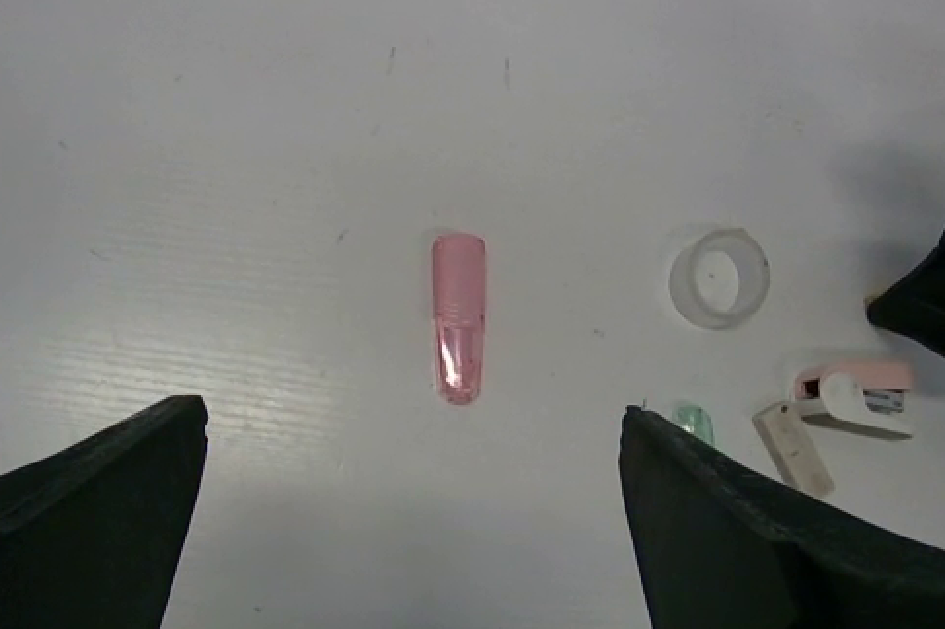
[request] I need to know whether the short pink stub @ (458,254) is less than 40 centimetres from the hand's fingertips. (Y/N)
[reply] Y
